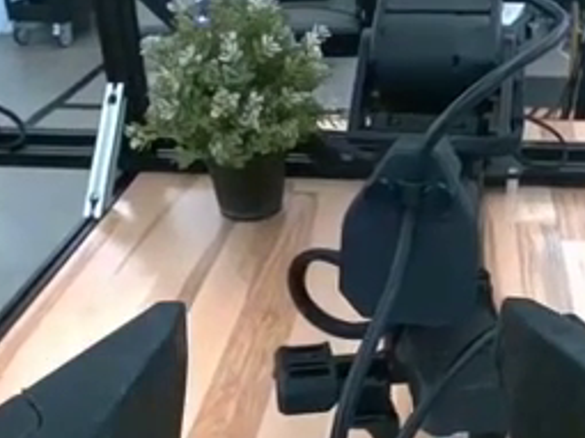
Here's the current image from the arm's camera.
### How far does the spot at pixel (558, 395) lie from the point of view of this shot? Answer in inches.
3.4

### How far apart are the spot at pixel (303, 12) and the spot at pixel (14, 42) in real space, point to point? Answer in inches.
147.8

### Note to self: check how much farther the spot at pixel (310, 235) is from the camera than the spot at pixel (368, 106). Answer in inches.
13.7

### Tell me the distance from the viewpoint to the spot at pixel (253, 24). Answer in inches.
25.3

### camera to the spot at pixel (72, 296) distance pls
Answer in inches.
25.7

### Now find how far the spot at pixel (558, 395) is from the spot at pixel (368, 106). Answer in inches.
11.9

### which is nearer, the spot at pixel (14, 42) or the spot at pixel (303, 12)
spot at pixel (303, 12)

